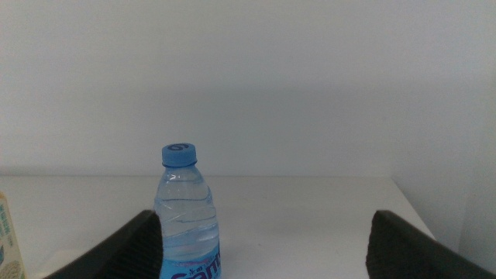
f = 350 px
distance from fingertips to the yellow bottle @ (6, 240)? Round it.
Roughly 33 centimetres

